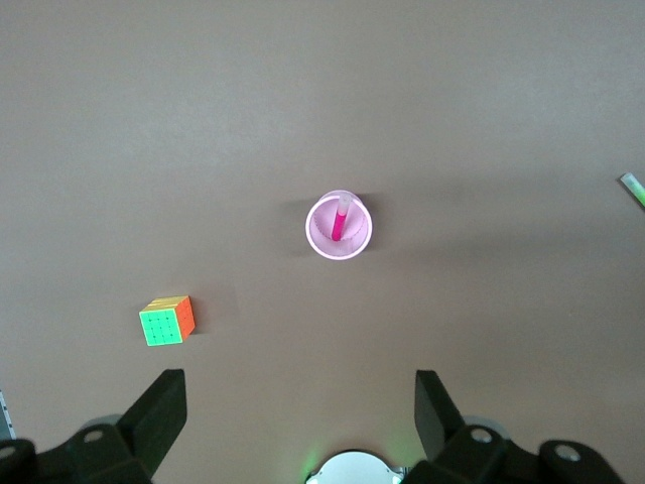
The point at (165,139) from the point at (460,261), distance?
A: 105 cm B: 51 cm
B
Determine whether the point at (460,261) is positioned at a distance of less than 100 cm from the camera.
A: Yes B: No
A
Report the depth value at the point at (299,210).
A: 239 cm B: 123 cm C: 63 cm D: 467 cm
C
I'd like to know the distance between the point at (299,210) and the point at (131,63).
A: 34 cm B: 68 cm
A
Depth to the point at (275,102), please.
A: 59 cm B: 147 cm C: 93 cm D: 231 cm
A
What's the spatial distance between the point at (242,28) and the point at (275,102)?
A: 5 cm B: 8 cm C: 11 cm
C
Estimate the distance between the camera and the point at (165,139).
A: 42 cm B: 90 cm C: 28 cm D: 61 cm
D
What depth does the camera see the point at (242,28) at?
A: 6 cm B: 57 cm C: 27 cm D: 13 cm
B
